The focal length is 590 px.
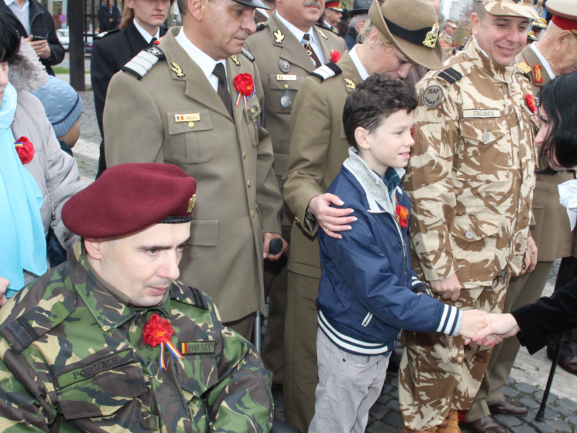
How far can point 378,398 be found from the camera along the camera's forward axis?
11.9ft

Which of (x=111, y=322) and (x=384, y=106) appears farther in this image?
(x=384, y=106)

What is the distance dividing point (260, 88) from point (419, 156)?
94cm

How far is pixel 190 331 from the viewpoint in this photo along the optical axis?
196cm

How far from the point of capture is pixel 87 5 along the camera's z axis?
30.4m

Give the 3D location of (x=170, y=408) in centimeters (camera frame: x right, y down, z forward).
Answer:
(-36, 58, 182)

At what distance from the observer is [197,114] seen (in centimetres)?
257

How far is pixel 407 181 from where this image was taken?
2795mm

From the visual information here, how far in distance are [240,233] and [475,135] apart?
1.21m

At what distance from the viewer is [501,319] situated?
2700mm

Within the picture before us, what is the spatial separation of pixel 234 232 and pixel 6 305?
110 cm

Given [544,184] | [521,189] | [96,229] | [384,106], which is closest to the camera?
[96,229]

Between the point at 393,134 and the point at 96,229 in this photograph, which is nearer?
the point at 96,229

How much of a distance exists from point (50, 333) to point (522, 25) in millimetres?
2520

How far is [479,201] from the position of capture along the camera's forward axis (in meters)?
2.85

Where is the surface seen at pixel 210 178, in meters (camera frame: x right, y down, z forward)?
(-0.34, -0.17, 2.62)

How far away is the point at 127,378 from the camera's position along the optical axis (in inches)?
69.4

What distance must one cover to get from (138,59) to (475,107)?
1.56m

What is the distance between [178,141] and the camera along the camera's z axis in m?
2.53

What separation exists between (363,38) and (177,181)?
1843mm

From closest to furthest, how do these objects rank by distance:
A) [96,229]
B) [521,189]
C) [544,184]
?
[96,229] → [521,189] → [544,184]

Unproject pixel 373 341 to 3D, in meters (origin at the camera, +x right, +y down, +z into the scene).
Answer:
(0.35, 0.52, 2.48)

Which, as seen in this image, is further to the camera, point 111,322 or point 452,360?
point 452,360
